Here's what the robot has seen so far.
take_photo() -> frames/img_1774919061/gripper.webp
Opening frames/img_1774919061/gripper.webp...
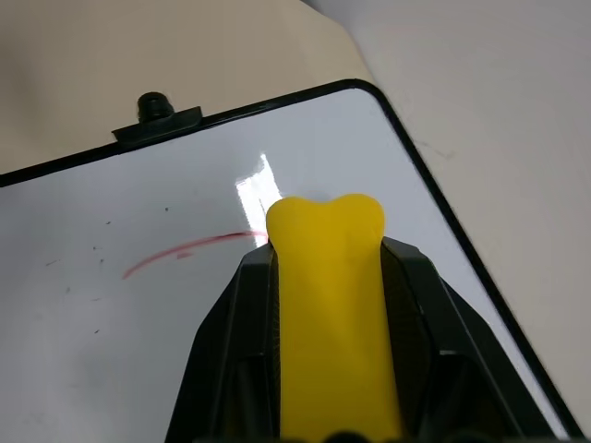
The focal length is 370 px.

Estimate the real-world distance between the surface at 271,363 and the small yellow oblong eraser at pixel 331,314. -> 2.8 cm.
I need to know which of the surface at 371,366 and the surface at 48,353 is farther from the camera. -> The surface at 48,353.
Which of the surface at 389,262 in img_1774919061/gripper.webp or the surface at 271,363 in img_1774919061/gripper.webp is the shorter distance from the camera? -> The surface at 271,363 in img_1774919061/gripper.webp.
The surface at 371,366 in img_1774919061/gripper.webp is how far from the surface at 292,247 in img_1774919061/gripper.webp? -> 3.4 cm.
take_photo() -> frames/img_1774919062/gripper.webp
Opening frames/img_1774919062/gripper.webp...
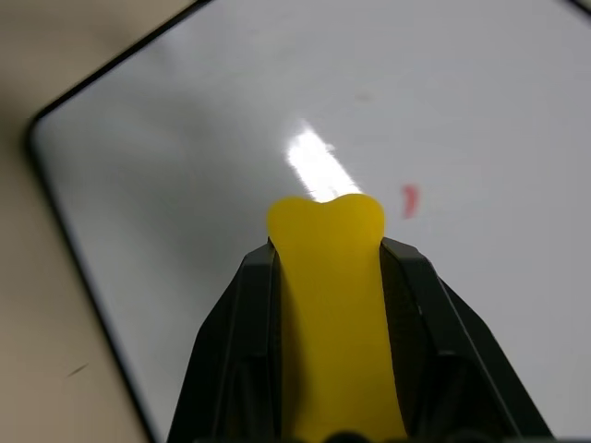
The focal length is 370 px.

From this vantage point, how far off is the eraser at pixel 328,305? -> 8.8 cm.
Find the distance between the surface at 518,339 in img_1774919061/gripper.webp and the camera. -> 9.9 cm.
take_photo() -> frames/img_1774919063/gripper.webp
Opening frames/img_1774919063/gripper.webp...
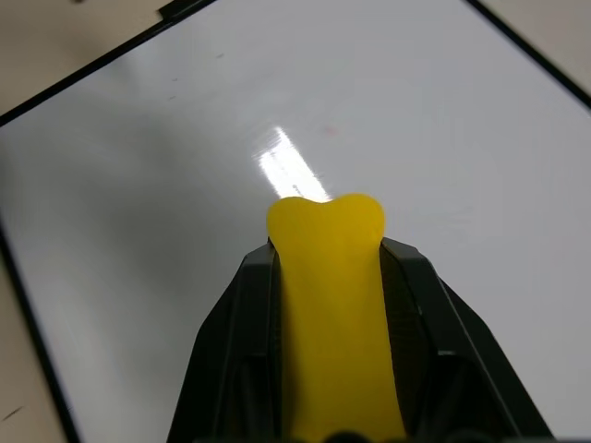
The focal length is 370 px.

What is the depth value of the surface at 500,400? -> 5.6 cm.
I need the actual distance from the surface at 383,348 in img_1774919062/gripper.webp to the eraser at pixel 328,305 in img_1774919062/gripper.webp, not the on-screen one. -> 1.6 cm.
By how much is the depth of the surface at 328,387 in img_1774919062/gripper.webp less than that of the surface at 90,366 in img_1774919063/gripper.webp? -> 4.2 cm.
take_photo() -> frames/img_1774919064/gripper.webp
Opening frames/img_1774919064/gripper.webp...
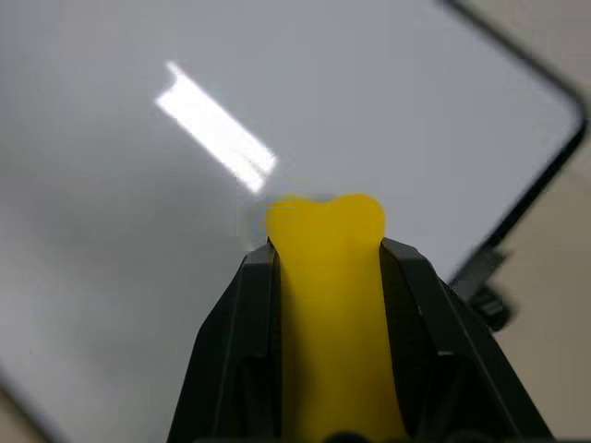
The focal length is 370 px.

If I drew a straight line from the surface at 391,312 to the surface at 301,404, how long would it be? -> 2.9 cm.
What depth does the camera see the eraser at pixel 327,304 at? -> 8.8 cm.
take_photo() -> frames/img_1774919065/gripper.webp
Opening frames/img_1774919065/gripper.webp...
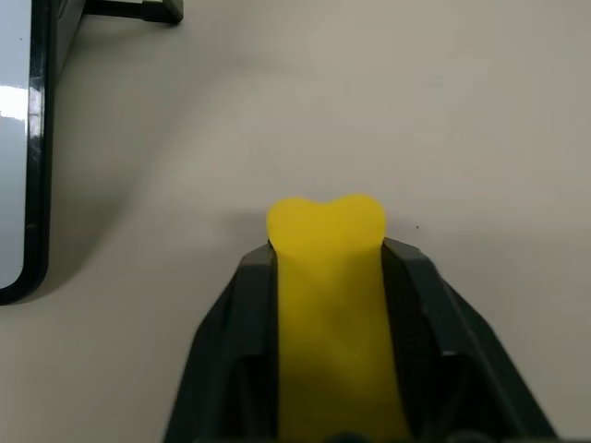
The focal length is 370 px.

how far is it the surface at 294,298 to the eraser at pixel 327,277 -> 1.0 cm.
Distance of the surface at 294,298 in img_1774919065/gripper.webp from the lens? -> 8.8 cm.
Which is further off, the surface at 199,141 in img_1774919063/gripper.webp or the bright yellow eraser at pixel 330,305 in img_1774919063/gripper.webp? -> The surface at 199,141 in img_1774919063/gripper.webp.
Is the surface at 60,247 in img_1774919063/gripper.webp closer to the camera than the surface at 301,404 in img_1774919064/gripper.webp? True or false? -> False.
